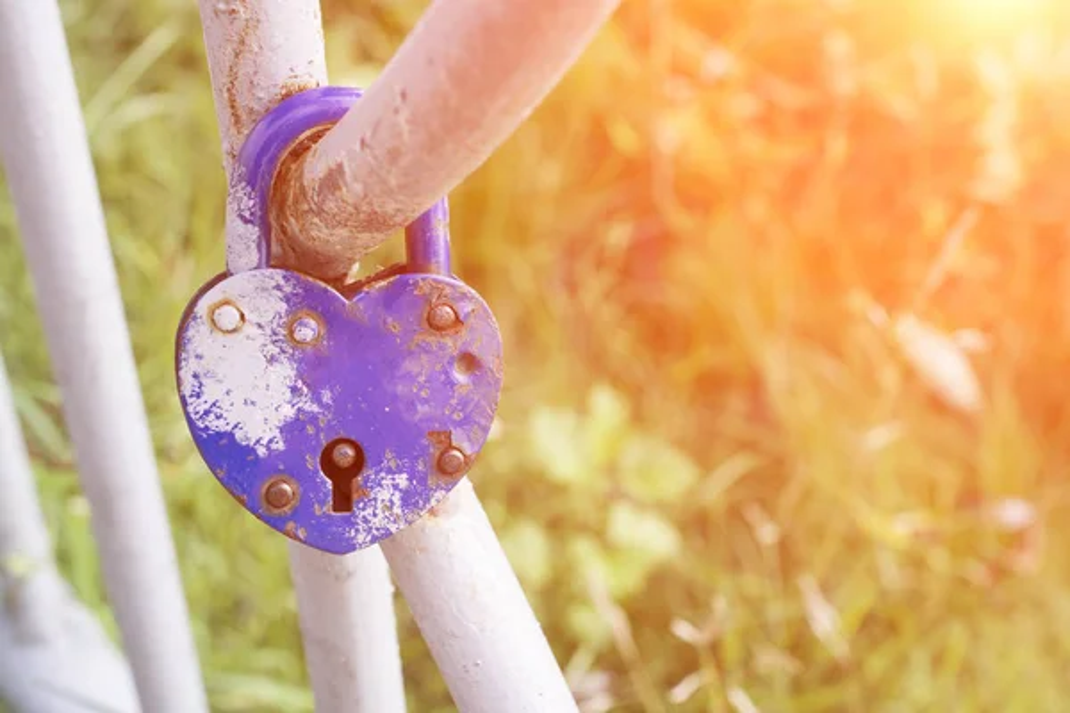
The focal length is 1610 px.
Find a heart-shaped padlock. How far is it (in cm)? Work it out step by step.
Position in the image: (337, 369)
Opposite edges: (284, 102), (370, 544)
Size in the image = √((370 - 284)² + (544 - 102)²) = 450 px
Real size ≈ 9.2 cm
Depth = focal length × real size / size in the image = 1610 × 9.2 / 450 = 32.9 cm
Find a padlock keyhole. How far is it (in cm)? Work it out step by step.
Position in the image: (341, 471)
Opposite edges: (341, 512), (343, 439)
Size in the image = √((343 - 341)² + (512 - 439)²) = 73 px
Real size ≈ 1.5 cm
Depth = focal length × real size / size in the image = 1610 × 1.5 / 73 = 33.1 cm
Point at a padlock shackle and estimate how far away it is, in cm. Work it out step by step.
Position in the image: (268, 163)
Opposite edges: (239, 152), (448, 246)
Size in the image = √((448 - 239)² + (246 - 152)²) = 229 px
Real size ≈ 4.6 cm
Depth = focal length × real size / size in the image = 1610 × 4.6 / 229 = 32.3 cm
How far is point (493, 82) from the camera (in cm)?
25.9
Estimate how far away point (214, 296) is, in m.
0.325
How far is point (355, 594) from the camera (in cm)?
38.6
